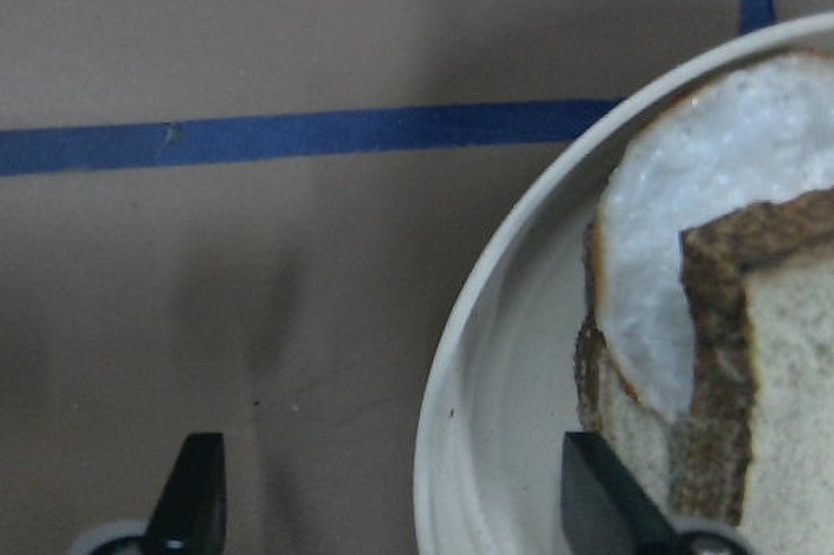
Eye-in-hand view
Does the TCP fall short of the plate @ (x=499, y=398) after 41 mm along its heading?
No

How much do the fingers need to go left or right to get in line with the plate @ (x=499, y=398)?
Best guess: 28 mm to the right.

